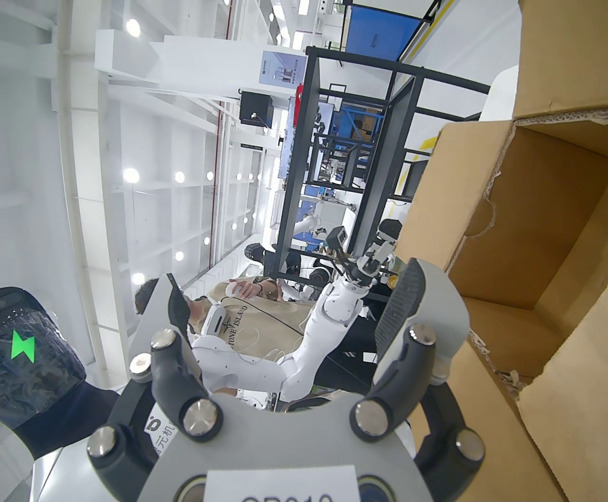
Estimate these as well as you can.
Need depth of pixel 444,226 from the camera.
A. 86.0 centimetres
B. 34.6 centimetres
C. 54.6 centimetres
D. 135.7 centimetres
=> B. 34.6 centimetres
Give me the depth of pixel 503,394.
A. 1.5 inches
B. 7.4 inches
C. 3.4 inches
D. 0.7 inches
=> B. 7.4 inches
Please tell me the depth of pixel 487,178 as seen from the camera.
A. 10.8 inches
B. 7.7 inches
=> A. 10.8 inches
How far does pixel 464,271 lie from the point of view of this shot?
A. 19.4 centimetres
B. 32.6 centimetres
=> B. 32.6 centimetres
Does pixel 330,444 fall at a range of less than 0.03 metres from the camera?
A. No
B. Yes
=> A. No
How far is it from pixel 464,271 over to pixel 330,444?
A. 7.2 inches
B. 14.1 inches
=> B. 14.1 inches
